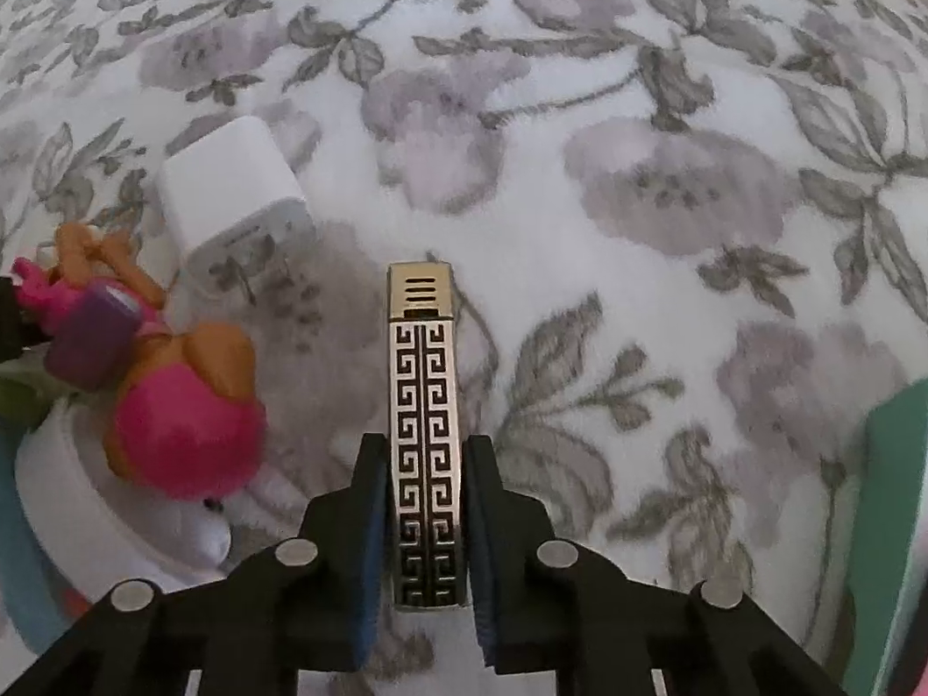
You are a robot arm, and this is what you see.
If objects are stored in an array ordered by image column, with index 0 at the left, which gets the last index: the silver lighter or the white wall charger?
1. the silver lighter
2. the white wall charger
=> 1. the silver lighter
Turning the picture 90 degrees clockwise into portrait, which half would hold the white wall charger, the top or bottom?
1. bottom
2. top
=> 2. top
